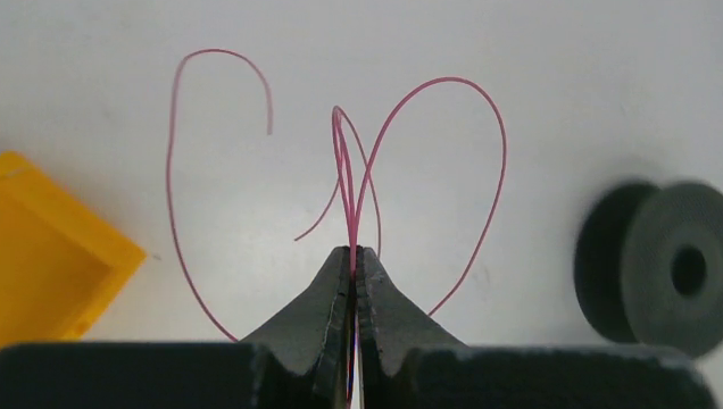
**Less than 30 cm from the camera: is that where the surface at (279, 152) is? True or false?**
false

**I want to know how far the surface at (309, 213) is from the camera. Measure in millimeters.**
It's roughly 444 mm from the lens.

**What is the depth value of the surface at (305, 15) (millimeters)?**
I'd estimate 443 mm.

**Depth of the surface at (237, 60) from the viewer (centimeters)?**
It's about 42.1 cm away.

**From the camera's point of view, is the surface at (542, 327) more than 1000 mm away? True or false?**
false

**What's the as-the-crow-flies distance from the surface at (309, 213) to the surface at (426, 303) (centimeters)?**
My estimate is 14.8 cm.

